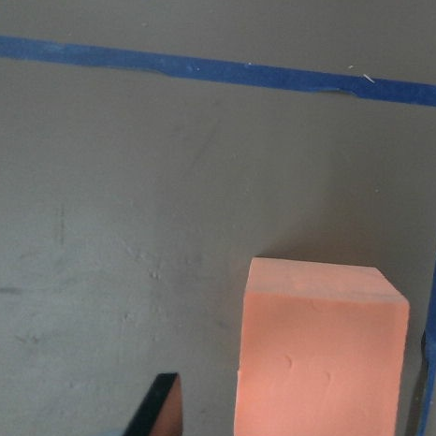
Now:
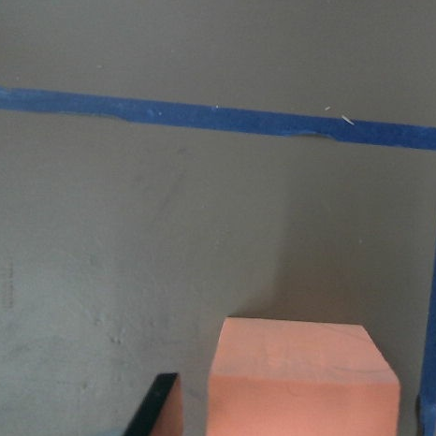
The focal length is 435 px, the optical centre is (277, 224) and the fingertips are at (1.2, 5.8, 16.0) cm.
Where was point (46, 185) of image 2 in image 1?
[94, 133]
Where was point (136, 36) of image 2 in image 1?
out of view
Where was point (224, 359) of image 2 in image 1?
[256, 283]
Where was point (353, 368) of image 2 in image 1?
[368, 292]
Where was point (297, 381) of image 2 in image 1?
[320, 299]
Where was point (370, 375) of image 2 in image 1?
[384, 297]
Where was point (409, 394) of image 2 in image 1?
[416, 330]
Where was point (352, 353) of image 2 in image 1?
[367, 283]
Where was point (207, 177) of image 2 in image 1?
[239, 128]
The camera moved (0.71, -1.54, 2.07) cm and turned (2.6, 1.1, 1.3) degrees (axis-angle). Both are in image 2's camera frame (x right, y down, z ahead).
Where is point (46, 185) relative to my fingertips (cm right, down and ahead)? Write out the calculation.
In image 1: (94, 133)
Lens distortion: small
With the camera's turn undone = (94, 133) rotated by (-2.6, -1.1, -1.3) degrees = (84, 157)
Shift in x = 84 - 46 = 38 px
Pixels from centre = 84 - 277 = -193 px
Depth = (focal length * move right - pixels from centre * move ahead) / shift = (435 * 0.71 - (-193) * 2.07) / 38 = (308.85 - (-399.51)) / 38 = 708.36 / 38 = 18.6 cm
Right of the camera = (x - centre x) * depth / focal length = (46 - 277) * 18.6 / 435 = -9.9 cm
Down from the camera = (y - centre y) * depth / focal length = (185 - 224) * 18.6 / 435 = -1.7 cm
From the fingertips = (right, down, depth) - fingertips = (-9.9, -1.7, 18.6) - (1.2, 5.8, 16.0) = (-11.1, -7.5, 2.6) cm
Between the fingers? no
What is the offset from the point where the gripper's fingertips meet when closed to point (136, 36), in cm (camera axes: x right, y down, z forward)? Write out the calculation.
In image 1: out of view, so can't triangulate
Depth by eye ~ 18.3 cm
Right of the camera = (x - centre x) * depth / focal length = (136 - 277) * 18.3 / 435 = -5.9 cm
Down from the camera = (y - centre y) * depth / focal length = (36 - 224) * 18.3 / 435 = -7.9 cm
From the fingertips = (right, down, depth) - fingertips = (-5.9, -7.9, 18.3) - (1.2, 5.8, 16.0) = (-7.1, -13.7, 2.3) cm
Between the fingers? no
